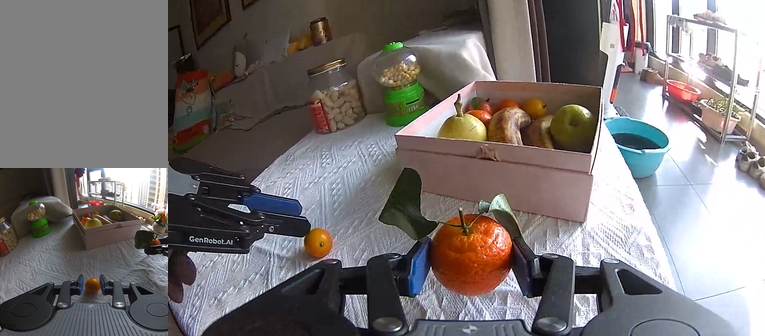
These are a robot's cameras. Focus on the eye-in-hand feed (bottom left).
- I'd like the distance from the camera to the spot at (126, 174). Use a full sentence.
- The z-distance from the camera to the spot at (126, 174) is 149.4 centimeters.
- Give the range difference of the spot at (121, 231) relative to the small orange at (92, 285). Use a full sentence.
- The depth gap between the small orange at (92, 285) and the farther spot at (121, 231) is 10.1 centimeters.
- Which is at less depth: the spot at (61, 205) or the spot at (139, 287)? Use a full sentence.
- The nearer to the camera, of the spot at (61, 205) and the spot at (139, 287), is the spot at (139, 287).
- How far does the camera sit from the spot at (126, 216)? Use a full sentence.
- From the lens, the spot at (126, 216) is about 33.0 centimeters away.
